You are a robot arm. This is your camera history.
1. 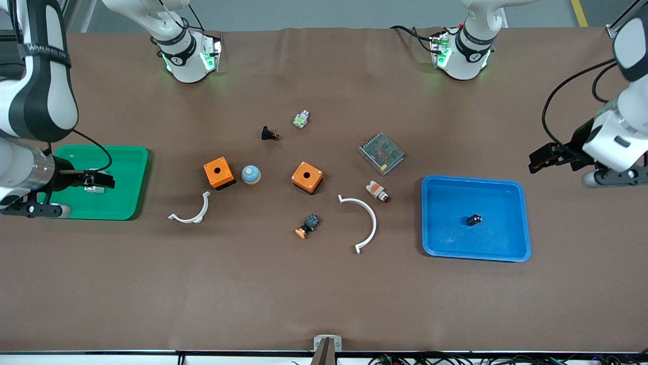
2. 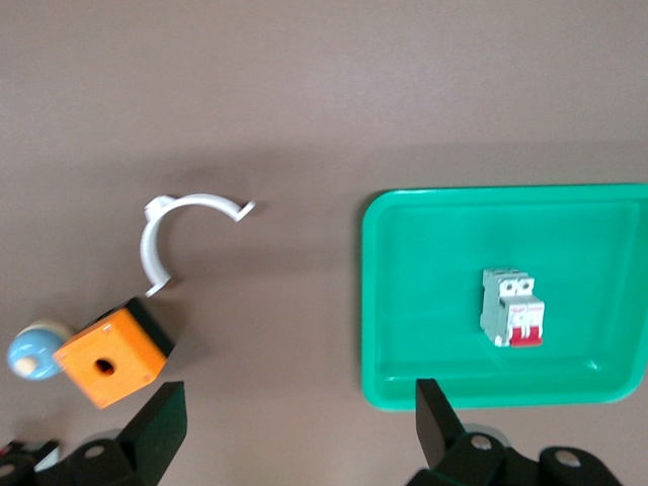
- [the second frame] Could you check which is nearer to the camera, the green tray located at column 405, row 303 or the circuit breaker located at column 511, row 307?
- Pretty sure it's the circuit breaker.
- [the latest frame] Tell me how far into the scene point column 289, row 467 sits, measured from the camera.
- It's roughly 524 millimeters from the lens.
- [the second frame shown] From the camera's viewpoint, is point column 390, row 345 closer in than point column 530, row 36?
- No.
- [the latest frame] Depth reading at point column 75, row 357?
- The camera is 392 millimeters from point column 75, row 357.
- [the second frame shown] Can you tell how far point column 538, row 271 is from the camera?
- Depth: 443 millimeters.
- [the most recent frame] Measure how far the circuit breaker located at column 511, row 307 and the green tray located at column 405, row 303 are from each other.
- approx 114 millimeters
